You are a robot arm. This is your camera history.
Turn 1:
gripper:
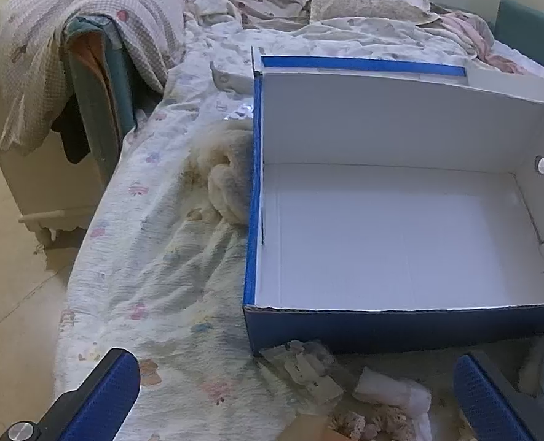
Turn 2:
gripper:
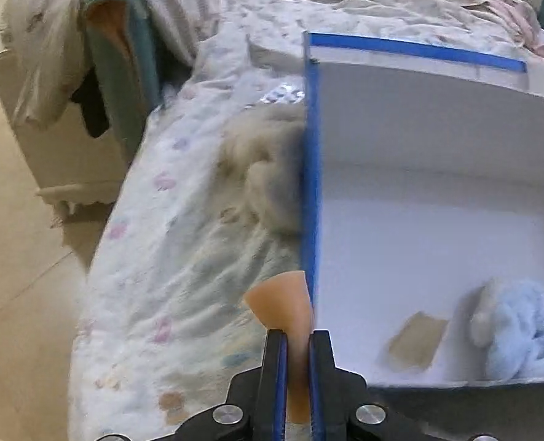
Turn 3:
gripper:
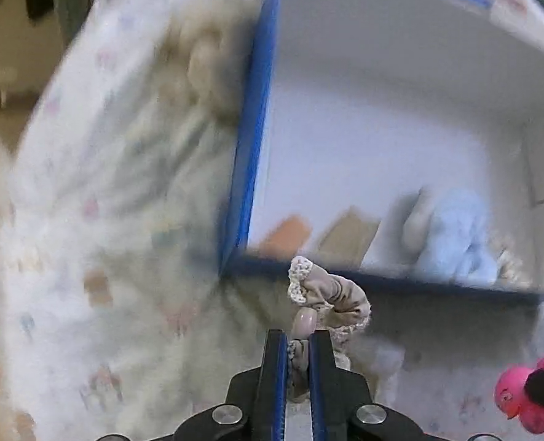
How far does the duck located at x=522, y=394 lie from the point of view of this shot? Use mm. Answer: 150 mm
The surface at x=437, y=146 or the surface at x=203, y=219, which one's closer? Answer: The surface at x=203, y=219
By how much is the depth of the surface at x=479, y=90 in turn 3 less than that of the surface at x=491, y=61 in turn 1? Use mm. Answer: 658 mm
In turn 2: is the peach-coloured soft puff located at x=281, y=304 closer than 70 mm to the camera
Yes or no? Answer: No
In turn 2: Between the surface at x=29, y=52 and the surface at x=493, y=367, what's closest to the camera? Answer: The surface at x=493, y=367
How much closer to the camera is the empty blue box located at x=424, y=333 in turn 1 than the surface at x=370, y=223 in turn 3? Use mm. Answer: 58 mm
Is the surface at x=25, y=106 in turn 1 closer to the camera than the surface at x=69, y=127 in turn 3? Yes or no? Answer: No
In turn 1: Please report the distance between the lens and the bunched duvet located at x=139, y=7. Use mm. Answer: 540 mm
